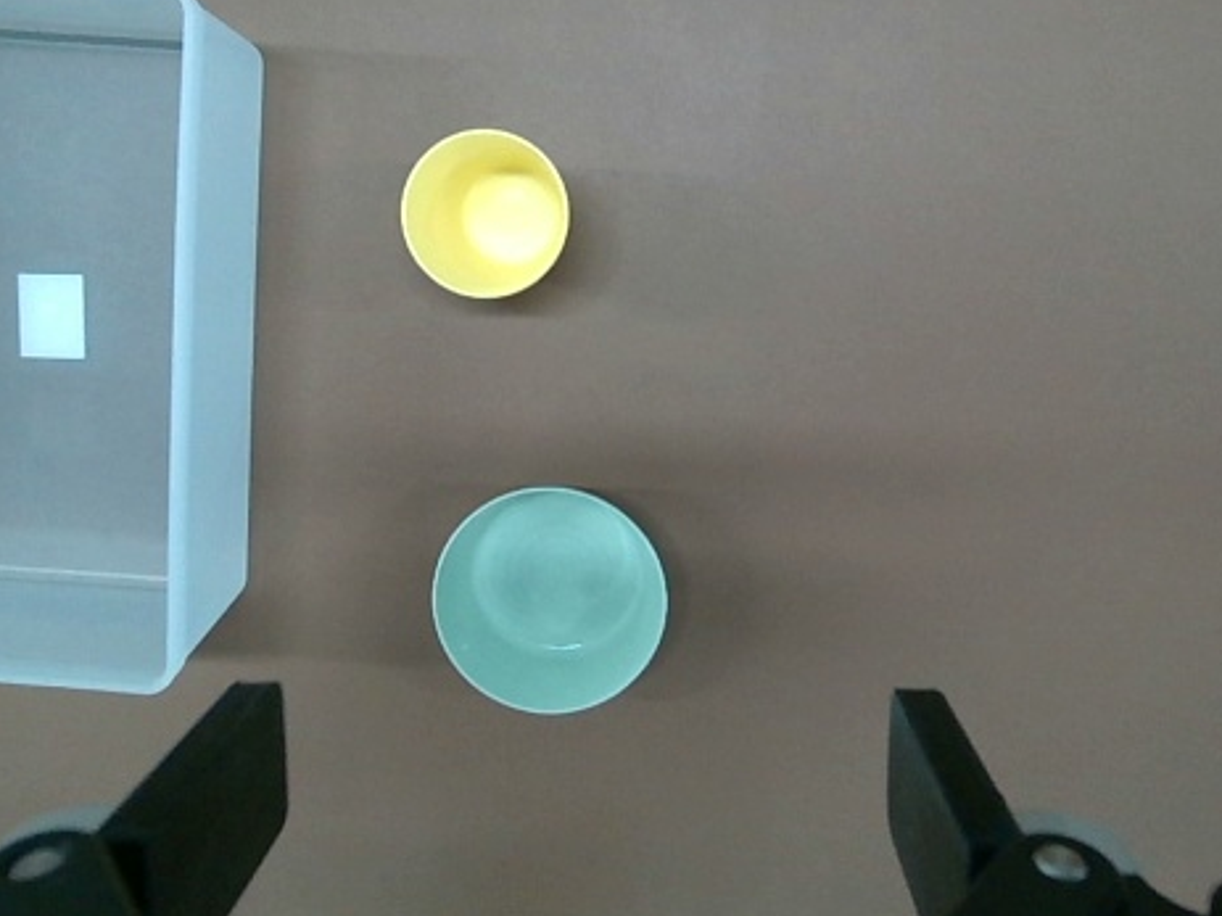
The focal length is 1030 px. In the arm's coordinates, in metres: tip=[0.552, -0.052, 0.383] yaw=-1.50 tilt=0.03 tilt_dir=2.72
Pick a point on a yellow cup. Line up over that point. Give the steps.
Yellow cup: at (481, 199)
Spot straight below the gripper: (649, 349)
Gap right in the picture ~ -0.088 m
Gap up in the picture ~ 0.083 m
Picture right, in the arm's axes = (cos(yaw), sin(yaw)) = (cos(-1.50), sin(-1.50)) = (0.071, -0.997)
Picture up, in the arm's axes = (-sin(yaw), cos(yaw)) = (0.997, 0.071)
Move = gap right * picture right + gap up * picture up = -0.088 * (0.071, -0.997) + 0.083 * (0.997, 0.071) = (0.077, 0.094) m
Target = tip + move = (0.552, -0.052) + (0.077, 0.094) = (0.629, 0.042) m
Distance to move = sqrt(0.077**2 + 0.094**2) = 0.122 m
Already lined up (within 0.02 m)? 0.122 >= 0.02, so no
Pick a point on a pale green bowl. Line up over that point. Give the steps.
Pale green bowl: at (547, 584)
Spot straight below the gripper: (649, 349)
Gap right in the picture ~ -0.060 m
Gap up in the picture ~ -0.131 m
Picture right, in the arm's axes = (cos(yaw), sin(yaw)) = (cos(-1.50), sin(-1.50)) = (0.071, -0.997)
Picture up, in the arm's axes = (-sin(yaw), cos(yaw)) = (0.997, 0.071)
Move = gap right * picture right + gap up * picture up = -0.060 * (0.071, -0.997) + (-0.131) * (0.997, 0.071) = (-0.135, 0.051) m
Target = tip + move = (0.552, -0.052) + (-0.135, 0.051) = (0.417, -0.001) m
Distance to move = sqrt((-0.135)**2 + 0.051**2) = 0.144 m
Already lined up (within 0.02 m)? 0.144 >= 0.02, so no
